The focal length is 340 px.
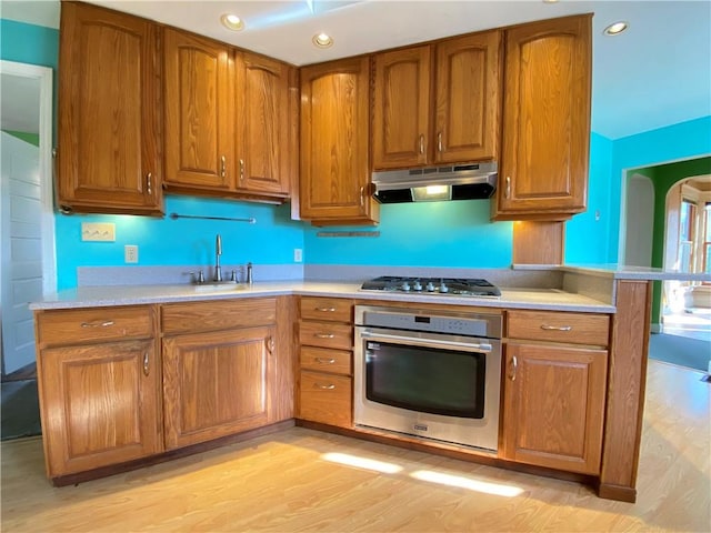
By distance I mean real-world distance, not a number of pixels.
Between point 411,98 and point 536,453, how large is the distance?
2.05 meters

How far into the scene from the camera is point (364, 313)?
6.37 feet

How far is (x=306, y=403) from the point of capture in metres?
2.10

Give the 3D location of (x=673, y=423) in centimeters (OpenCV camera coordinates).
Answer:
(211, 104, 227)

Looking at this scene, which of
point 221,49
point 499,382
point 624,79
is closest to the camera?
point 499,382

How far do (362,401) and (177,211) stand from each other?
171 cm

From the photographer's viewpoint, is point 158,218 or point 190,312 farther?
point 158,218

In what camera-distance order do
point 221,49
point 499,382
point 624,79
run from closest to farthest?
point 499,382
point 221,49
point 624,79

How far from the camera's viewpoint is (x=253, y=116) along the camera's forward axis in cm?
217

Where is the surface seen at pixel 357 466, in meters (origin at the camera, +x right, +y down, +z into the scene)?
(0.01, 1.06, 1.80)

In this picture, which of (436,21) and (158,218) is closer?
(436,21)

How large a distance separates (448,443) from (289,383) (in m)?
0.97

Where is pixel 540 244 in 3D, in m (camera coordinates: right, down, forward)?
(1.19, -0.14, 2.21)

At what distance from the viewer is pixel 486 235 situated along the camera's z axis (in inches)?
91.4

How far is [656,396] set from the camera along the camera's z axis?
2.70m

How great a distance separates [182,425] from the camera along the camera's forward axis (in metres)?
1.78

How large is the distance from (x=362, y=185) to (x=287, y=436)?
164 cm

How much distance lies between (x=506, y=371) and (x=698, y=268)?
25.5 feet

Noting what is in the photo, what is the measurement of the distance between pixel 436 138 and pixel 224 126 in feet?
4.18

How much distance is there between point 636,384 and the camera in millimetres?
1532

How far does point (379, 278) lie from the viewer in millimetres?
2428

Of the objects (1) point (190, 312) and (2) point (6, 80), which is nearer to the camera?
(1) point (190, 312)

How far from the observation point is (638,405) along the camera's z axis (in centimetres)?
153
